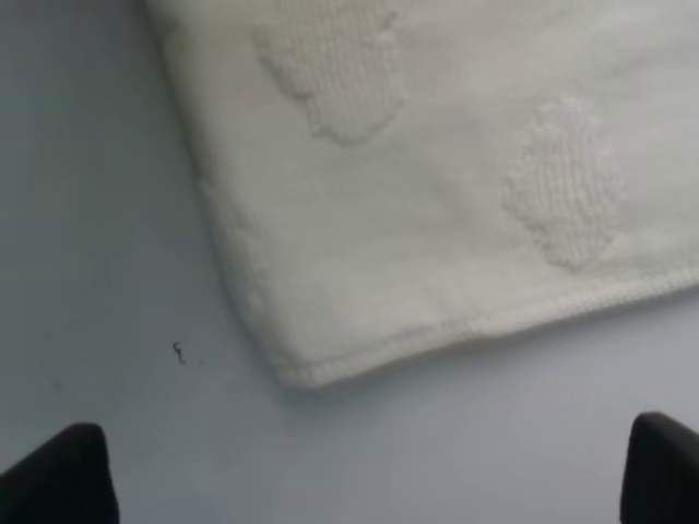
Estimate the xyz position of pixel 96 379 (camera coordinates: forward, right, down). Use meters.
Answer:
(0.177, -0.067, 0.031)

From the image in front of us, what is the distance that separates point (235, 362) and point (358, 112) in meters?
0.07

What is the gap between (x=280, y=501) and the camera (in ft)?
0.61

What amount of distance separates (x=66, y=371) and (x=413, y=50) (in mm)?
120

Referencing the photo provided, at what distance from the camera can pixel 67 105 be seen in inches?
6.07

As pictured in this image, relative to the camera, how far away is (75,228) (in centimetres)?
16.3

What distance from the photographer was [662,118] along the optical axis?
0.506ft

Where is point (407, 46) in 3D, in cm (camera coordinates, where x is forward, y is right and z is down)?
(15.1, 1.3, -4.9)

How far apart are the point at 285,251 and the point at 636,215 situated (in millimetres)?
85

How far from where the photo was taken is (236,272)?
15.7cm

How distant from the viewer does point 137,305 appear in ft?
0.56

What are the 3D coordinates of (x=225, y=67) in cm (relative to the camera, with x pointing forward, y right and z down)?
(15.0, -2.8, -4.4)

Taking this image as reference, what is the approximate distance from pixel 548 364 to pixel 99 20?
0.452 ft

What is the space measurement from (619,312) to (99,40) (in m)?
0.14

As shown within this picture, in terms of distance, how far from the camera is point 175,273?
6.54 inches

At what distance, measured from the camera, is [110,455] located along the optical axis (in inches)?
7.27

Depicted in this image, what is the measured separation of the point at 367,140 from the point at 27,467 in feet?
0.32

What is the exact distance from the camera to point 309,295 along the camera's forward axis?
163mm
